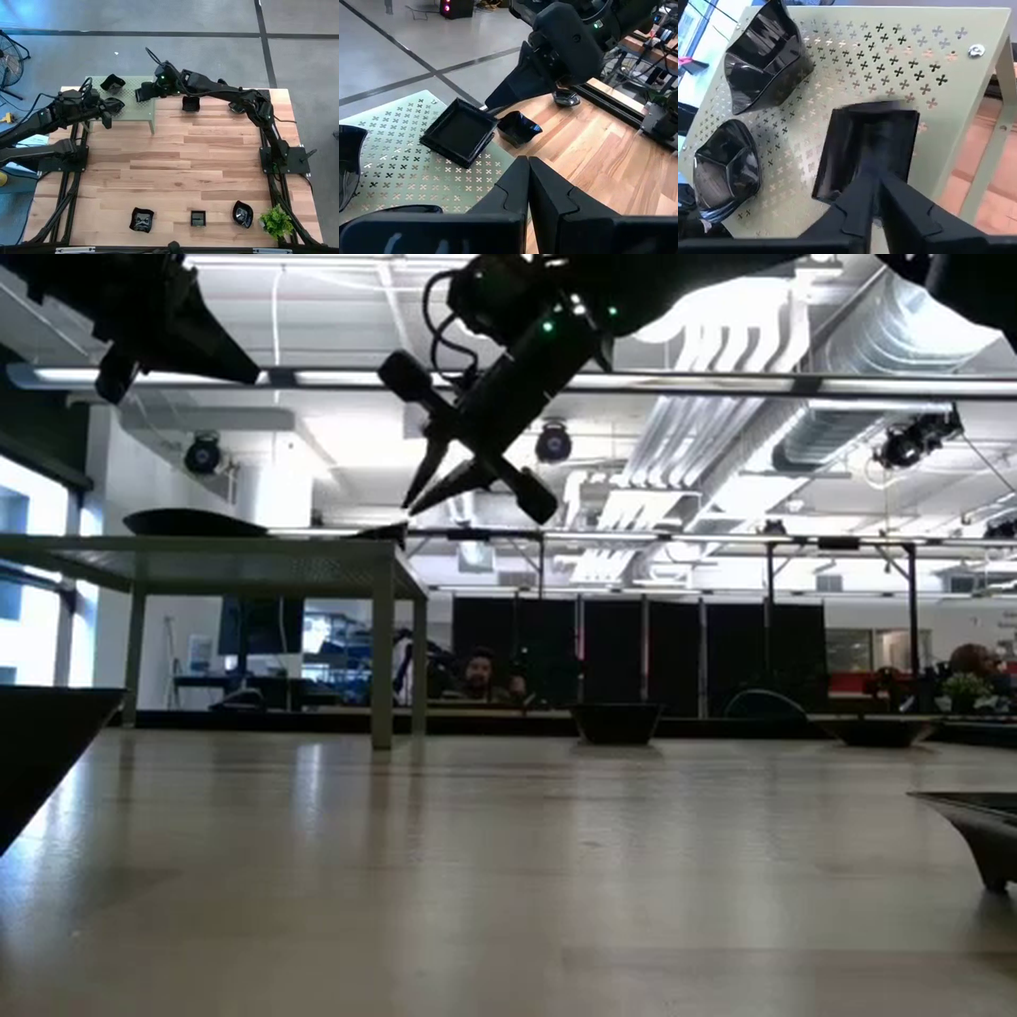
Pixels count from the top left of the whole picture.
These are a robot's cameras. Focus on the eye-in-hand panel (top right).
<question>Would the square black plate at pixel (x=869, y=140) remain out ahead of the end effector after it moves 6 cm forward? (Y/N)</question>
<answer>N.</answer>
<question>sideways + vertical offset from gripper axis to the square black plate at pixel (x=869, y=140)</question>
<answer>Left 0.2 cm; up 0.1 cm.</answer>
